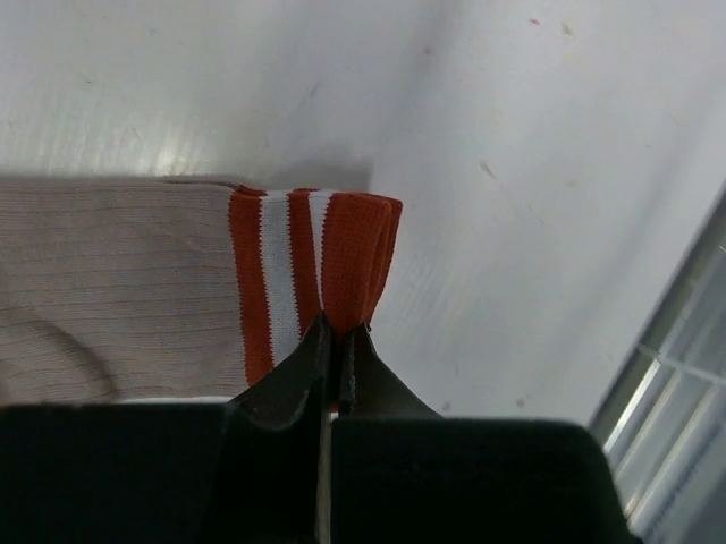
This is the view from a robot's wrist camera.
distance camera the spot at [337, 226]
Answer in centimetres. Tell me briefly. Depth: 13.1cm.
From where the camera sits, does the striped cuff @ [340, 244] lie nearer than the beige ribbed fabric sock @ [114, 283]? Yes
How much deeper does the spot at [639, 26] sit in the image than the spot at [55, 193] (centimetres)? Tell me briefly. About 3.0cm.
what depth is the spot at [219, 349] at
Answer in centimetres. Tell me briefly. It's about 16.5cm away.
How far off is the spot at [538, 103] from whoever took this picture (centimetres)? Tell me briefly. 17.3cm, roughly.
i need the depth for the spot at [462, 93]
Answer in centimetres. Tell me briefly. 16.6cm or so.
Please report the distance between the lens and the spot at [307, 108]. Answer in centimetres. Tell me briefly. Depth: 15.5cm.
